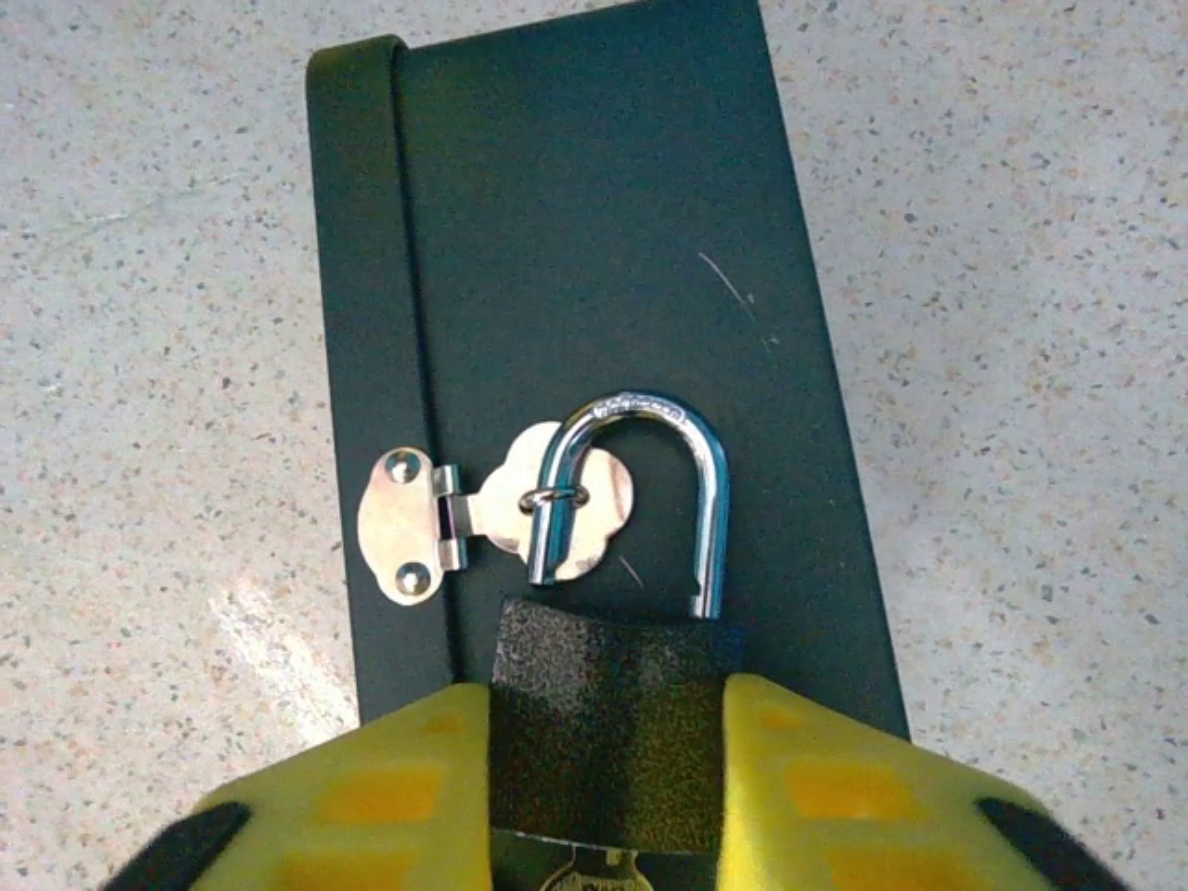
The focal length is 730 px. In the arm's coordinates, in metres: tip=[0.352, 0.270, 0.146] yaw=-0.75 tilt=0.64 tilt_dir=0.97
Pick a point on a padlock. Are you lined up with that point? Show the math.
Padlock: pixel (598, 650)
Spot straight below the gripper: (607, 722)
Gap right in the image ≈ 0.000 m
Gap up in the image ≈ 0.009 m
Image right, in the arm's axes = (cos(yaw), sin(yaw)) = (cos(-0.75), sin(-0.75)) = (0.732, -0.682)
Image up, in the arm's axes = (-sin(yaw), cos(yaw)) = (0.682, 0.732)
Move = gap right × image right + gap up × image up = 0.000 × (0.732, -0.682) + 0.009 × (0.682, 0.732) = (0.006, 0.007) m
New position = tip + move = (0.352, 0.270) + (0.006, 0.007) = (0.358, 0.277) m
Distance to move = √(0.006² + 0.007²) = 0.009 m
Lined up (within 0.02 m)? 0.009 < 0.02, so yes
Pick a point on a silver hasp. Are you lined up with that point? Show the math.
Silver hasp: pixel (418, 524)
Spot straight below the gripper: (607, 722)
Gap right in the image ≈ -0.030 m
Gap up in the image ≈ 0.027 m
Image right, in the arm's axes = (cos(yaw), sin(yaw)) = (cos(-0.75), sin(-0.75)) = (0.732, -0.682)
Image up, in the arm's axes = (-sin(yaw), cos(yaw)) = (0.682, 0.732)
Move = gap right × image right + gap up × image up = -0.030 × (0.732, -0.682) + 0.027 × (0.682, 0.732) = (-0.004, 0.040) m
New position = tip + move = (0.352, 0.270) + (-0.004, 0.040) = (0.348, 0.310) m
Distance to move = √((-0.004)² + 0.040²) = 0.040 m
Lined up (within 0.02 m)? 0.040 ≥ 0.02, so no
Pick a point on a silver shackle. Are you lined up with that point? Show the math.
Silver shackle: pixel (711, 505)
Spot straight below the gripper: (607, 722)
Gap right in the image ≈ 0.014 m
Gap up in the image ≈ 0.028 m
Image right, in the arm's axes = (cos(yaw), sin(yaw)) = (cos(-0.75), sin(-0.75)) = (0.732, -0.682)
Image up, in the arm's axes = (-sin(yaw), cos(yaw)) = (0.682, 0.732)
Move = gap right × image right + gap up × image up = 0.014 × (0.732, -0.682) + 0.028 × (0.682, 0.732) = (0.029, 0.011) m
New position = tip + move = (0.352, 0.270) + (0.029, 0.011) = (0.381, 0.281) m
Distance to move = √(0.029² + 0.011²) = 0.031 m
Lined up (within 0.02 m)? 0.031 ≥ 0.02, so no
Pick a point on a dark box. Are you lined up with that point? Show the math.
Dark box: pixel (594, 223)
Spot straight below the gripper: (607, 722)
Gap right in the image ≈ -0.002 m
Gap up in the image ≈ 0.075 m
Image right, in the arm's axes = (cos(yaw), sin(yaw)) = (cos(-0.75), sin(-0.75)) = (0.732, -0.682)
Image up, in the arm's axes = (-sin(yaw), cos(yaw)) = (0.682, 0.732)
Move = gap right × image right + gap up × image up = -0.002 × (0.732, -0.682) + 0.075 × (0.682, 0.732) = (0.050, 0.056) m
New position = tip + move = (0.352, 0.270) + (0.050, 0.056) = (0.402, 0.326) m
Distance to move = √(0.050² + 0.056²) = 0.075 m
Lined up (within 0.02 m)? 0.075 ≥ 0.02, so no
